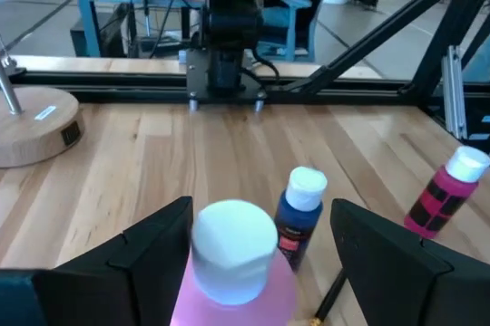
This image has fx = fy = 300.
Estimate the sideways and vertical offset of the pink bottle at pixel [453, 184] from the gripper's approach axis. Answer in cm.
right by 18.1 centimeters, then down by 4.9 centimeters
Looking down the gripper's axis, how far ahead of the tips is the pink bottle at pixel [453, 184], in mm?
143 millimeters
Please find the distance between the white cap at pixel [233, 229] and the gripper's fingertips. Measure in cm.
1.8 centimeters
